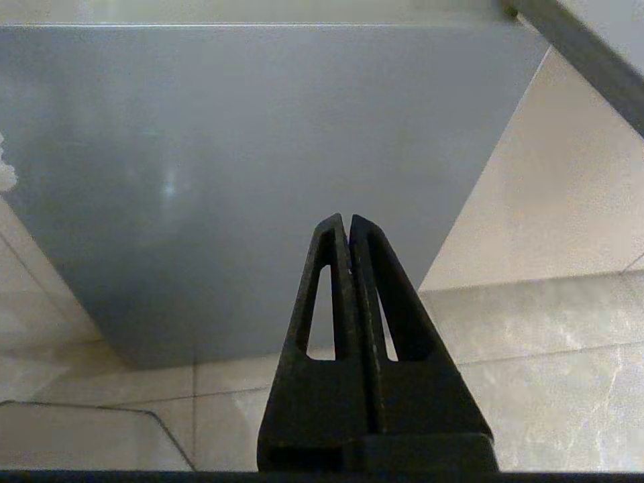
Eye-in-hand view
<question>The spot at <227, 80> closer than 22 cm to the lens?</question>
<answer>No.</answer>
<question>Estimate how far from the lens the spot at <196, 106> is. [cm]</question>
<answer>~43.9 cm.</answer>
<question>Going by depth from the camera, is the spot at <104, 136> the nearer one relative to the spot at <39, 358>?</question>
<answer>Yes.</answer>
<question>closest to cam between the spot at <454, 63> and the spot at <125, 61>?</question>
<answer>The spot at <125, 61>.</answer>
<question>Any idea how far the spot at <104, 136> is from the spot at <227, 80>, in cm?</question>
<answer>~14.6 cm.</answer>
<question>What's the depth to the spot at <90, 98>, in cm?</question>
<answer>~40.8 cm.</answer>
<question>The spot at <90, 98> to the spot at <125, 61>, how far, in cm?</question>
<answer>~5.6 cm.</answer>
